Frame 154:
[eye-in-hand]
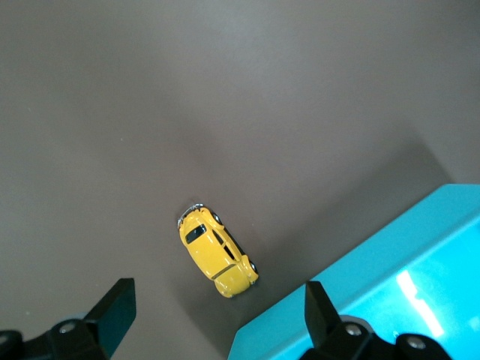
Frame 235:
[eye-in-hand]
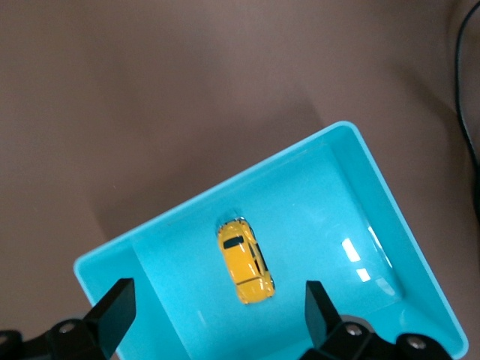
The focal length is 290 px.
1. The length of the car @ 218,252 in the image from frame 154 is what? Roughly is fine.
Approximately 11 centimetres.
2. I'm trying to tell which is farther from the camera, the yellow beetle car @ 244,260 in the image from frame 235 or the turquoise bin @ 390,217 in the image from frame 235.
The yellow beetle car.
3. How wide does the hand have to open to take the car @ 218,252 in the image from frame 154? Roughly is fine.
Approximately 5 centimetres.
